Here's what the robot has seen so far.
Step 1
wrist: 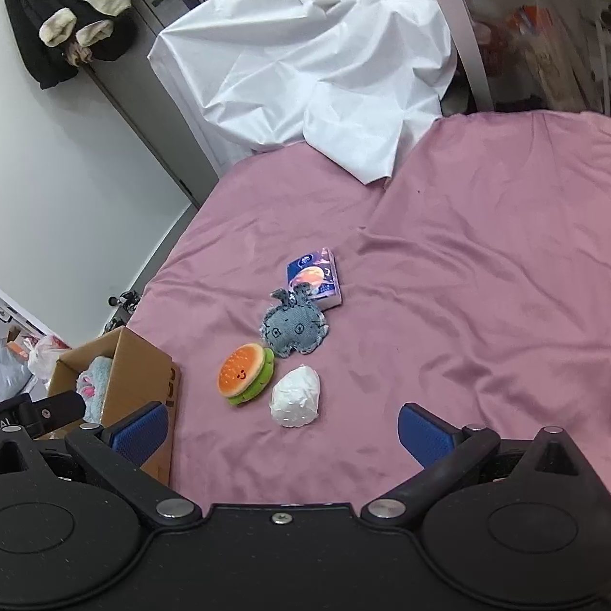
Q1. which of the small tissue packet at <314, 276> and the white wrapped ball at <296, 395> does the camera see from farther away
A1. the small tissue packet

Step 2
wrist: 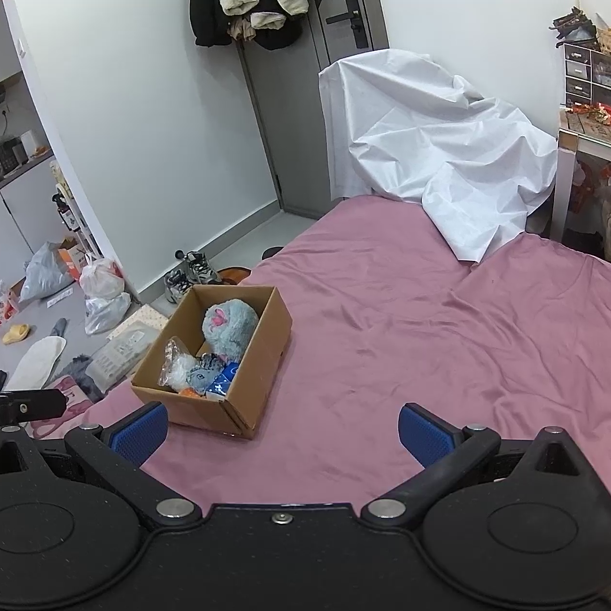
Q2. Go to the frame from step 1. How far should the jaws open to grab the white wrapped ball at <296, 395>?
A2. 4.0 centimetres

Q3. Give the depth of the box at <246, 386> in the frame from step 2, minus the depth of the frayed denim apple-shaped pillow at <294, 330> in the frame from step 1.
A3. 8.5 centimetres

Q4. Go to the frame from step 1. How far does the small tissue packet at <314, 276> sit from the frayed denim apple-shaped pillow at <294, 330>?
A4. 6.2 centimetres

